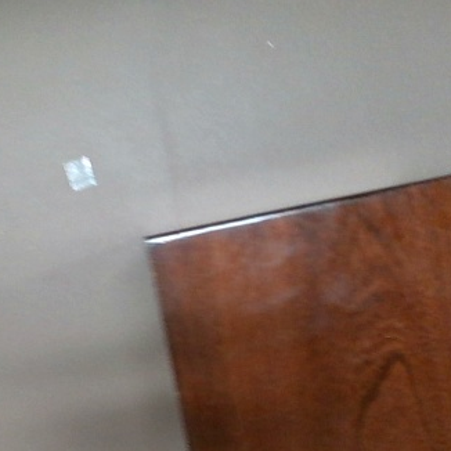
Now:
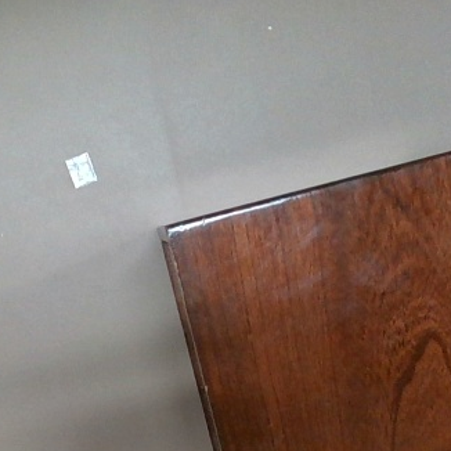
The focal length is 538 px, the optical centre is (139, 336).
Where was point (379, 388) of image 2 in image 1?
[344, 404]
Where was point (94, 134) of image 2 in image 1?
[94, 139]
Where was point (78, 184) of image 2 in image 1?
[76, 187]
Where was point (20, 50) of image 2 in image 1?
[26, 54]
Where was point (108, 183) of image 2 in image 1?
[106, 187]
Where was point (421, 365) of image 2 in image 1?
[386, 385]
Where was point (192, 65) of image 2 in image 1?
[193, 77]
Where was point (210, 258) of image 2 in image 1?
[187, 270]
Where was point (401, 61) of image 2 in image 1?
[398, 83]
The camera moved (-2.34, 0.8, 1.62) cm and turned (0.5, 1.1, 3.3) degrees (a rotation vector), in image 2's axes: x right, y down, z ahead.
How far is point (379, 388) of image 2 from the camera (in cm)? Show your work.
Match in image 1: (344, 404)
Lens distortion: small
Corrected for the turn = (344, 404) rotated by (-0.5, -1.1, -3.3) degrees = (336, 397)
Parallax in x = 336 − 379 = -43 px
Pixels from centre = 336 − 139 = 197 px
Depth = (focal length × move right − pixels from centre × move ahead) ÷ parallax = (538 × (-2.34) − 197 × 1.62) ÷ (-43) = (-1258.92 − 319.14) ÷ (-43) = -1578.06 ÷ (-43) = 36.7 cm
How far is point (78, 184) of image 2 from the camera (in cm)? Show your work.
Match in image 1: (76, 187)
Lens distortion: small
Corrected for the turn = (76, 187) rotated by (-0.5, -1.1, -3.3) degrees = (57, 196)
Parallax in x = 57 − 78 = -21 px
Pixels from centre = 57 − 139 = -82 px
Depth = (focal length × move right − pixels from centre × move ahead) ÷ parallax = (538 × (-2.34) − (-82) × 1.62) ÷ (-21) = (-1258.92 − (-132.84)) ÷ (-21) = -1126.08 ÷ (-21) = 53.6 cm
